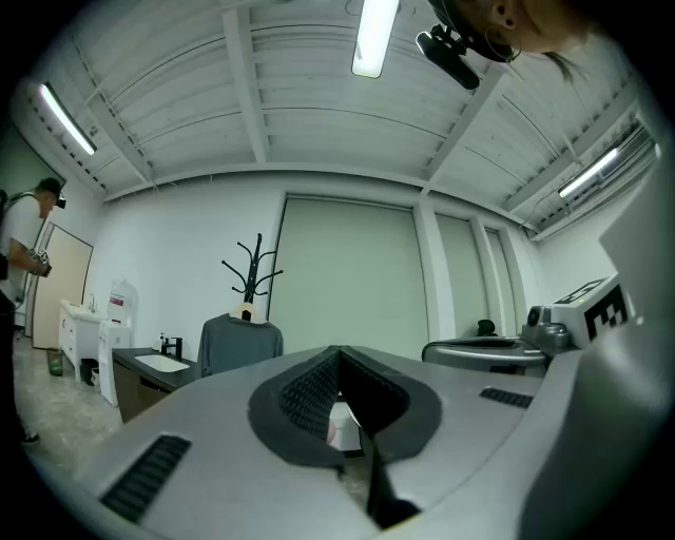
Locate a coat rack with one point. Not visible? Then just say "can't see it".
(254, 270)
